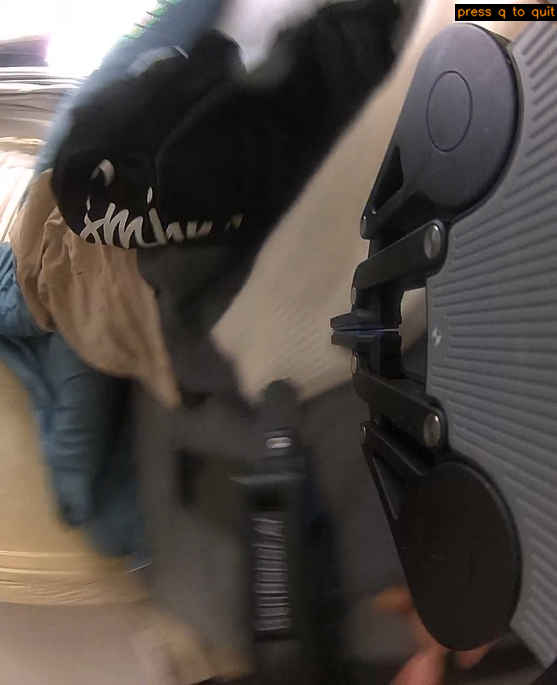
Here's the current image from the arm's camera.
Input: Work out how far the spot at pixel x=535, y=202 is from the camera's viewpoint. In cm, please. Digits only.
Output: 3.4
